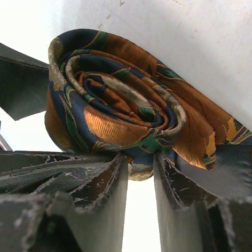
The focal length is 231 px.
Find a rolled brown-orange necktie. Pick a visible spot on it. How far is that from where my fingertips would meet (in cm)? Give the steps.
Where the fingertips would meet: pixel (139, 156), depth ~ 14.9 cm
Rolled brown-orange necktie: pixel (121, 106), depth ~ 12.5 cm
Forward = object depth - fingertip depth = 12.5 - 14.9 = -2.4 cm
Right of the fingertips ~ -1.0 cm
Down from the fingertips ~ -3.0 cm
Straight-line distance = sqrt(forward**2 + right**2 + down**2) = sqrt((-2.4)**2 + (-1.0)**2 + (-3.0)**2) = 4.0 cm
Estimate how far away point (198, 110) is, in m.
0.141
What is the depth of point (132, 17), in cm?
15.6
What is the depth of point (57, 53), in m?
0.131
